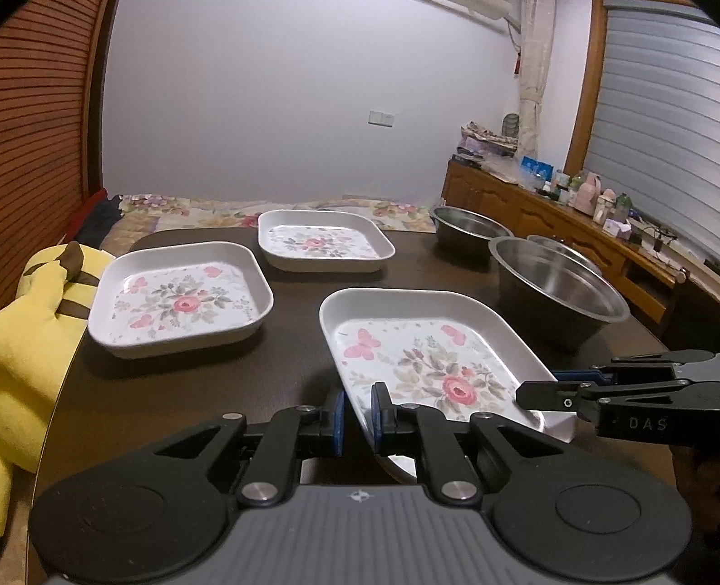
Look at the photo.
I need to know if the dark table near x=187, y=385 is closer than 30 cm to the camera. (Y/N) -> Y
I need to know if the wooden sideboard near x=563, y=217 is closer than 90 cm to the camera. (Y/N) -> N
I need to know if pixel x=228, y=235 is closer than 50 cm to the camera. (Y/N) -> Y
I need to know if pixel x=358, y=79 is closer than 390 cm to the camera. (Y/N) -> Y
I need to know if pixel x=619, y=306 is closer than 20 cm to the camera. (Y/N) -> N
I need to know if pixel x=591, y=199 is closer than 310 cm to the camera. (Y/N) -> Y
